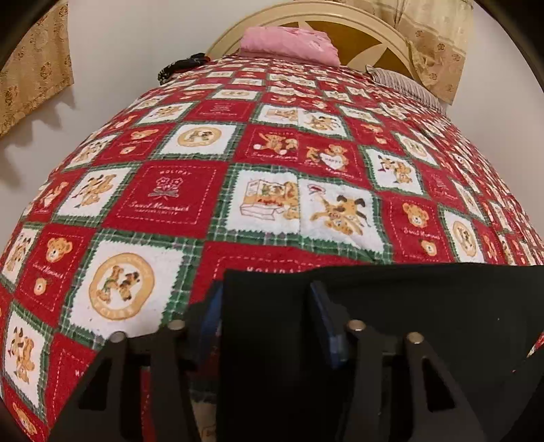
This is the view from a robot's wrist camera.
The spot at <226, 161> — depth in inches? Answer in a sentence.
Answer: From the look of it, the spot at <226, 161> is 7.9 in from the camera.
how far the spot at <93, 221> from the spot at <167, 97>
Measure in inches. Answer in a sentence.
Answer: The straight-line distance between the spot at <93, 221> and the spot at <167, 97> is 13.7 in.
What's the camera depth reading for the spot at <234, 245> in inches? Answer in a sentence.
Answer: From the look of it, the spot at <234, 245> is 5.6 in from the camera.
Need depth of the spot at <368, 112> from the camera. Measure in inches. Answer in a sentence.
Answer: Along the camera's viewing axis, the spot at <368, 112> is 14.2 in out.
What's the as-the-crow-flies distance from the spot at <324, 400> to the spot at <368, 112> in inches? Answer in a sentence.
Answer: The 3D distance between the spot at <324, 400> and the spot at <368, 112> comes to 19.3 in.
